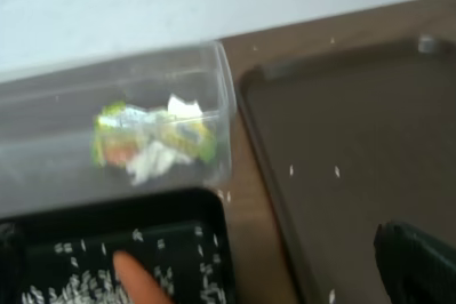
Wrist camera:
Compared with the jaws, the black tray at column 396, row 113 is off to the right.
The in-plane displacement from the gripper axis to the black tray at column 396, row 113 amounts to 0.219 m to the right and 0.115 m down.
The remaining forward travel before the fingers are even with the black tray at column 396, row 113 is 0.303 m.
